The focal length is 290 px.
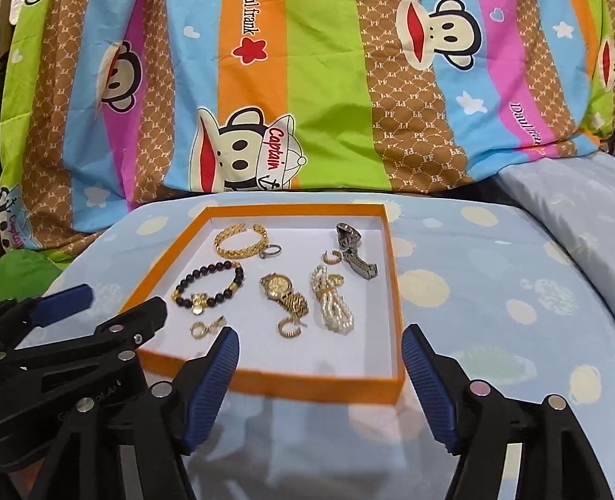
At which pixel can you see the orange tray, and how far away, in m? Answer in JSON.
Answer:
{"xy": [271, 376], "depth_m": 0.145}

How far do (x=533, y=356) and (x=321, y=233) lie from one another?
239mm

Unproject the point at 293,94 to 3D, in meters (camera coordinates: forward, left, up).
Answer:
(0.464, 0.028, 0.279)

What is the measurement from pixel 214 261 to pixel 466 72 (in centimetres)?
57.7

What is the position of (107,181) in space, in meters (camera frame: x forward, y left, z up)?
(0.521, 0.451, 0.157)

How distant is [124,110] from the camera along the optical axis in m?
0.527

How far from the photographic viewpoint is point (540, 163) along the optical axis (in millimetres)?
372

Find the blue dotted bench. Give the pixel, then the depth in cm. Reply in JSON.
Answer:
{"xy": [480, 318], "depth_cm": 19.0}

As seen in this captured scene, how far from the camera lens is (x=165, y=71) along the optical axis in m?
0.482

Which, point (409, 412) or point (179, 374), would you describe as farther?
point (409, 412)

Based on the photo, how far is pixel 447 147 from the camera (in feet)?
1.300

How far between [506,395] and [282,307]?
180 millimetres

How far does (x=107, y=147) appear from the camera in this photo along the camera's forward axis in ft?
1.664

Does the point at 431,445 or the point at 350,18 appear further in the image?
the point at 350,18

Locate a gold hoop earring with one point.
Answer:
(289,328)

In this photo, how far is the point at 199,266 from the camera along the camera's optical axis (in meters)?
0.282

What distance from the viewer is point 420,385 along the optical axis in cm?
8.6

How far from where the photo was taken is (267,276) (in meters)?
0.252

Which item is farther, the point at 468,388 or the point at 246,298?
the point at 246,298

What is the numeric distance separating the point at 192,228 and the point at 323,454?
0.256m
